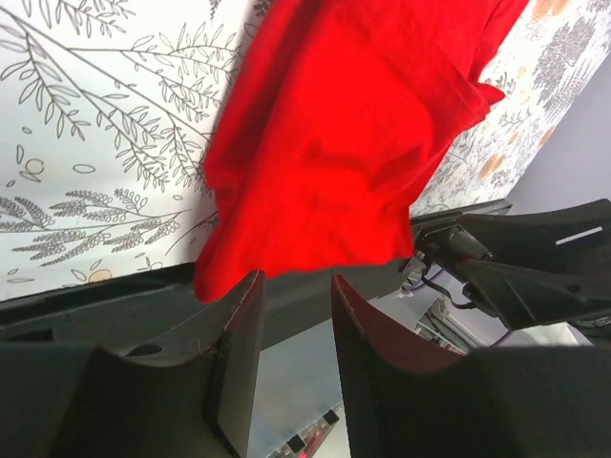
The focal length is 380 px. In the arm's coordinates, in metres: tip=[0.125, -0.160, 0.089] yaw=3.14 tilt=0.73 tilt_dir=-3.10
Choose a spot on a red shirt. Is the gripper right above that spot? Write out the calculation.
Red shirt: pixel (334, 143)
Where the gripper would land: (193, 182)
Offset right in the picture ≈ 0.066 m
Offset up in the picture ≈ 0.010 m
Picture right, in the arm's axes = (cos(yaw), sin(yaw)) = (cos(3.14), sin(3.14)) = (-1.000, 0.002)
Picture up, in the arm's axes = (-sin(yaw), cos(yaw)) = (-0.002, -1.000)
Move = offset right * picture right + offset up * picture up = 0.066 * (-1.000, 0.002) + 0.010 * (-0.002, -1.000) = (-0.066, -0.010) m
Target = tip + move = (0.125, -0.160) + (-0.066, -0.010) = (0.059, -0.170) m
Distance to move = sqrt((-0.066)^2 + (-0.010)^2) = 0.067 m
Lined up (within 0.02 m)? 0.067 >= 0.02, so no
